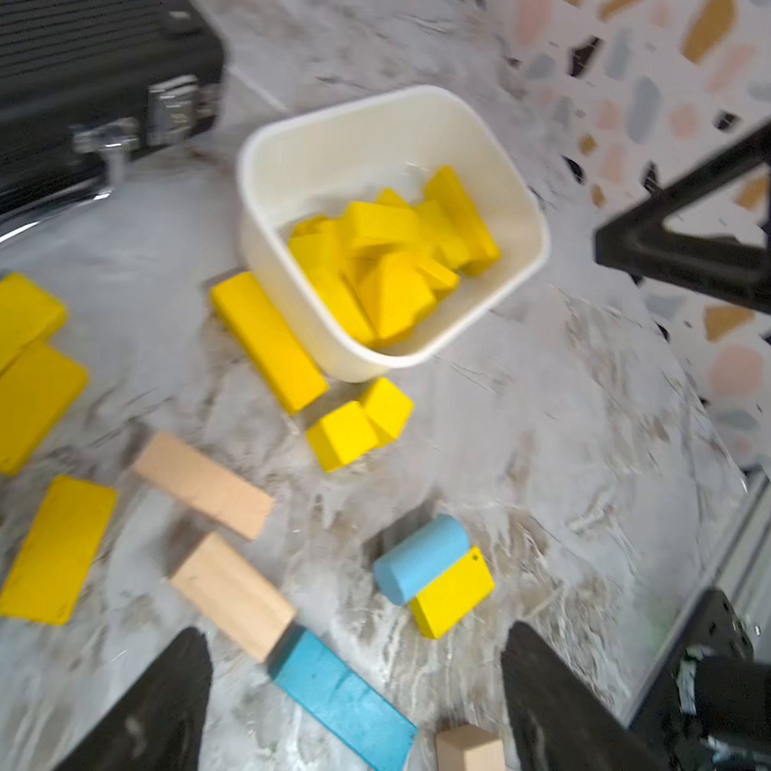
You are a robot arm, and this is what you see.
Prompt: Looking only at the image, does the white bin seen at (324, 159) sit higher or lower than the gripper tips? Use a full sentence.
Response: In the image, the white bin seen at (324, 159) appears higher than the gripper tips.

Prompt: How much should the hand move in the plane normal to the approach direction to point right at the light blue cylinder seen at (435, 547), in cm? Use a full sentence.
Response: The sideways and vertical offset from the gripper's axis to the light blue cylinder seen at (435, 547) is 5.0 cm to the right and 11.4 cm down.

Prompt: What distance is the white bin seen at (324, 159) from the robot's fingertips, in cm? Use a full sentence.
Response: From the fingertips, the distance to the white bin seen at (324, 159) comes to 31.5 cm.

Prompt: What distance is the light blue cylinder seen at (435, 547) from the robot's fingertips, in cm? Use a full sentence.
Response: From the fingertips, the distance to the light blue cylinder seen at (435, 547) comes to 19.0 cm.

